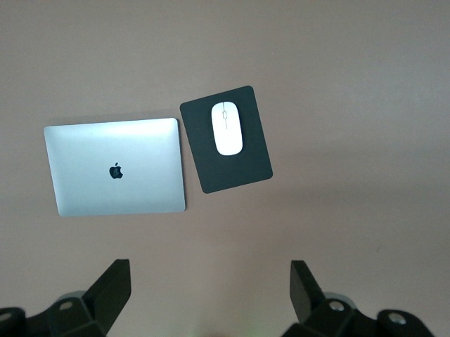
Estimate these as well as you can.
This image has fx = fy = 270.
Q1. Move the end effector until it points at the white mouse at (x=223, y=112) — how far in each direction, sideways and vertical? I need it in mm. Leave out the unit. Use signs: + is right and up.
A1. (+3, +149)

Q2. Along the line the hand is pointing, how far ahead of the fingertips does the white mouse at (x=223, y=112) lie? I need it in mm. Leave out the unit.
A2. 423

